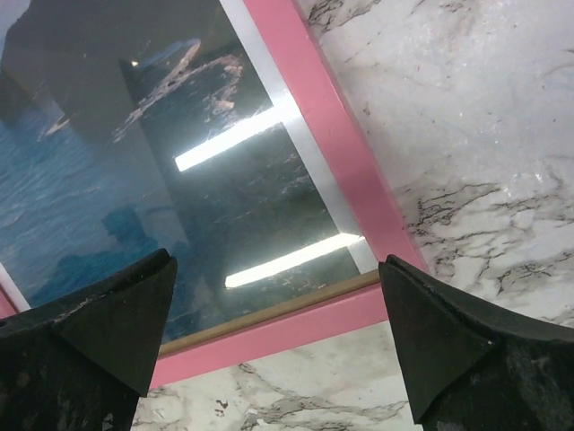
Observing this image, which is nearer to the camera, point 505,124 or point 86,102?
point 505,124

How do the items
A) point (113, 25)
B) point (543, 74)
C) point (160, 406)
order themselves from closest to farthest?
point (543, 74) < point (113, 25) < point (160, 406)

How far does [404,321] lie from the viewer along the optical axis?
119 mm

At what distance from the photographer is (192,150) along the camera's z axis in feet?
0.671

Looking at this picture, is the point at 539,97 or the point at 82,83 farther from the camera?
the point at 82,83

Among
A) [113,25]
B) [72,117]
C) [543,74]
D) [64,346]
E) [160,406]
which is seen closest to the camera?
[64,346]

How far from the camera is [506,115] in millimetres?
164

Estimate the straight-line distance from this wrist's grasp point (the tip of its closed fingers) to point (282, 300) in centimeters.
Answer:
7.9

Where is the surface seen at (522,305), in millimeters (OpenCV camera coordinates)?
(126, 48, 189)

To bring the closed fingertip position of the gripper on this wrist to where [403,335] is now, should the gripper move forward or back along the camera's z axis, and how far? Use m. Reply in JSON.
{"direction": "back", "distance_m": 0.029}

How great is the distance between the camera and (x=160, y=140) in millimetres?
207

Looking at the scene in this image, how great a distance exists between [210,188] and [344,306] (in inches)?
4.16

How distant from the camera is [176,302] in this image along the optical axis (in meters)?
0.243

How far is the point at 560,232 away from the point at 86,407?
208mm

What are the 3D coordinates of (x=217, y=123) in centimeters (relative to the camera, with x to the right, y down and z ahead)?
(-4.0, -5.3, 19.5)

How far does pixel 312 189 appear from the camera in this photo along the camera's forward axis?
192 millimetres

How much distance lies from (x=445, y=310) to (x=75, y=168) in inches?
9.34

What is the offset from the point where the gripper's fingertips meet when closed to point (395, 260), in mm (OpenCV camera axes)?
(46, -3, -16)

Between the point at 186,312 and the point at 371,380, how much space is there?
0.438ft

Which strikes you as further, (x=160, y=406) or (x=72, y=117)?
(x=160, y=406)

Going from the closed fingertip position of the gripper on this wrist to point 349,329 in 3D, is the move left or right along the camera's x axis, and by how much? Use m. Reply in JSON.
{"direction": "right", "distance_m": 0.041}

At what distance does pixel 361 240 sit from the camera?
19.6cm

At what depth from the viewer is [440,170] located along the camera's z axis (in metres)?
0.179

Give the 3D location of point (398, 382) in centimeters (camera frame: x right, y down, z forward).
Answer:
(7.0, 10.6, 22.5)

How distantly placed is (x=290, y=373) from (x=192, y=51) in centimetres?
21.4

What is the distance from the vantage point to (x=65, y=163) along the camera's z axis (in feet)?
0.760

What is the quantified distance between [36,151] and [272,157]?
0.553ft
